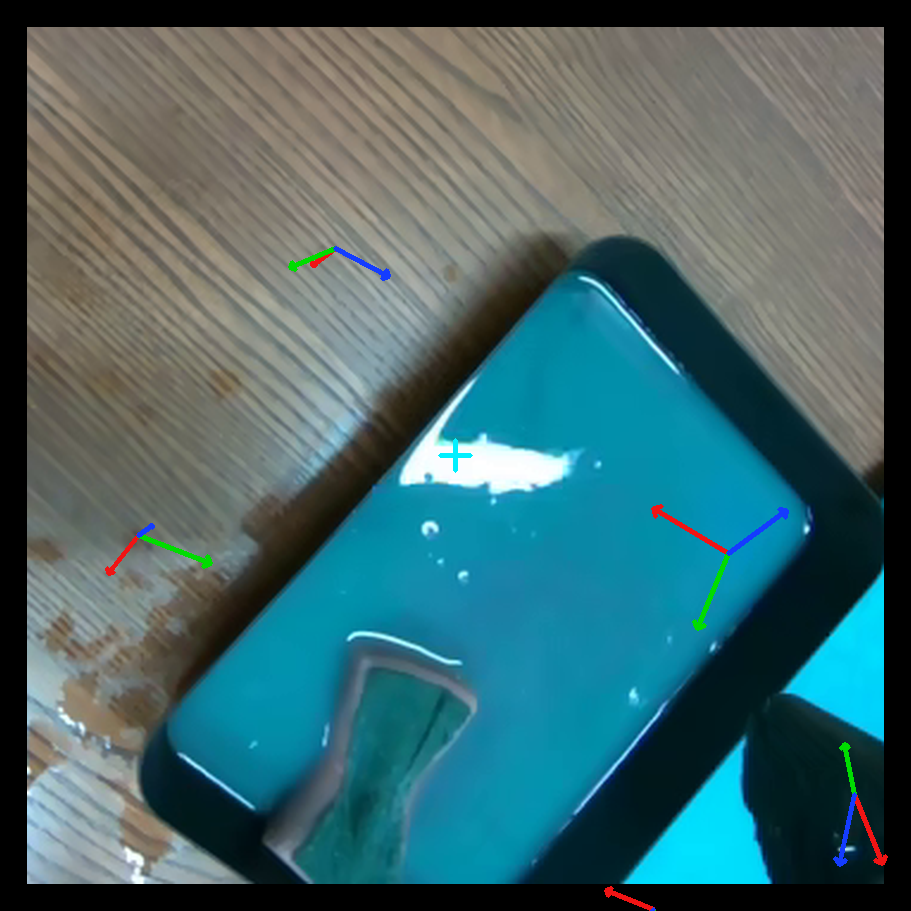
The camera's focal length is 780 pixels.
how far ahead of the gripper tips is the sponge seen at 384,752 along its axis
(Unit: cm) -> 14.4 cm
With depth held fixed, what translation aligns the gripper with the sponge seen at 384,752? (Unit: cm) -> 0.4 cm right, 15.7 cm down
